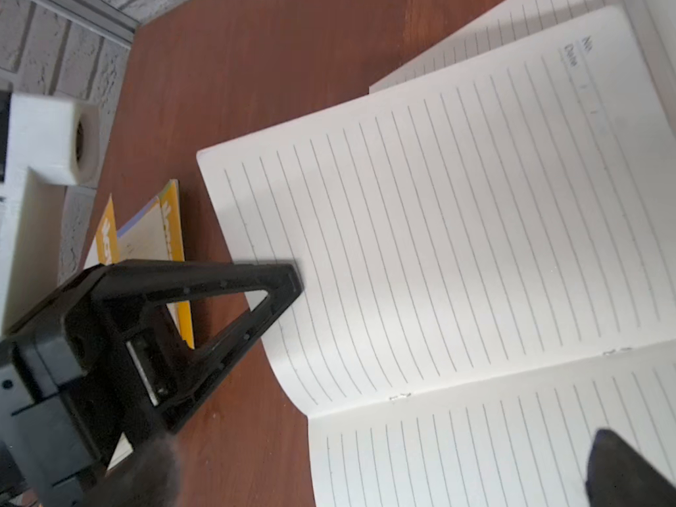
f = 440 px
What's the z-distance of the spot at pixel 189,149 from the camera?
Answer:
19.5 inches
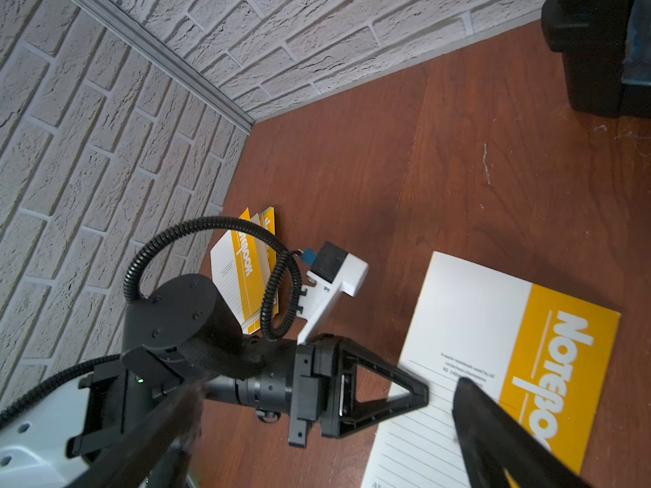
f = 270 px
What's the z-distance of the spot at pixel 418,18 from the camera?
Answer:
15.5 inches
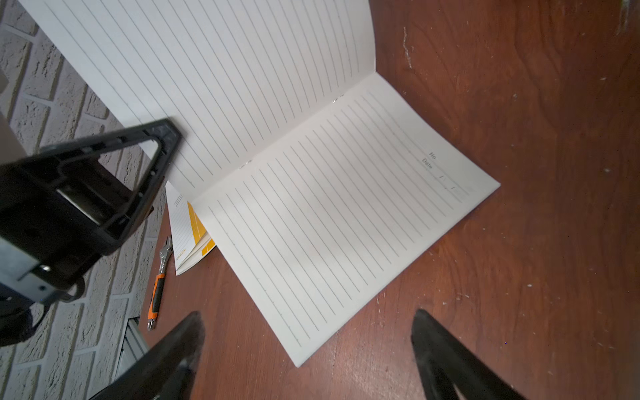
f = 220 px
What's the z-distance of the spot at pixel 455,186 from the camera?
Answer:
7.3 inches
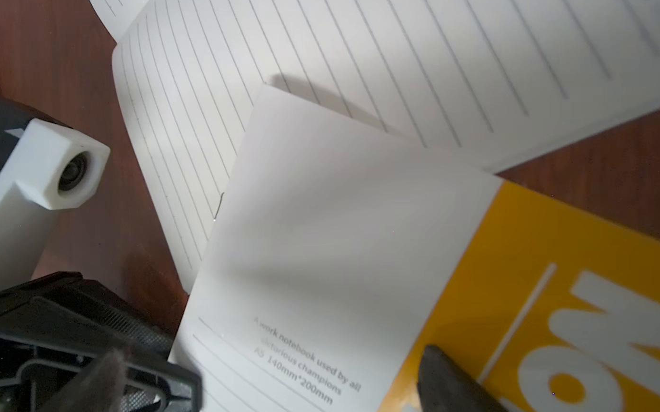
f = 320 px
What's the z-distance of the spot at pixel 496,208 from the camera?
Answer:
3.7 inches
